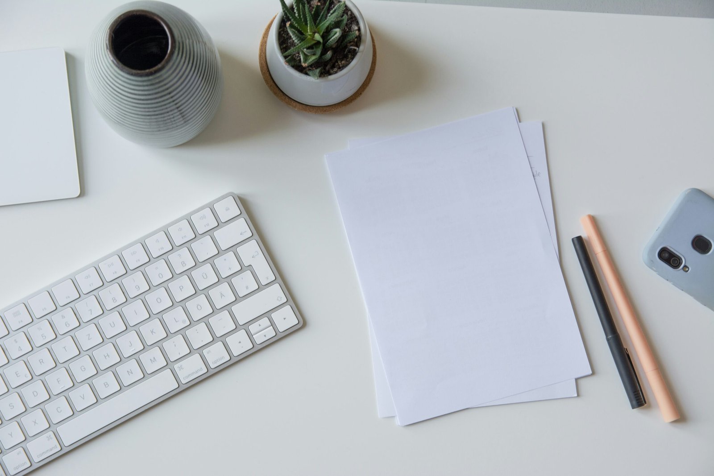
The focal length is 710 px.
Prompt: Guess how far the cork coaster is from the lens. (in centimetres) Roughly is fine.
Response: 52

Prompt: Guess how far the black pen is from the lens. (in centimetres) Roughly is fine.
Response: 53

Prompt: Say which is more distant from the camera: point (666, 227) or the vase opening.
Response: point (666, 227)

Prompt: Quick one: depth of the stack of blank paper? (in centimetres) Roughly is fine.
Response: 53

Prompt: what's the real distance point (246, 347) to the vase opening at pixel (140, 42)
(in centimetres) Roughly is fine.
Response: 22

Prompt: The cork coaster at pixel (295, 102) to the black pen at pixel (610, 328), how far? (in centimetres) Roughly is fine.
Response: 29

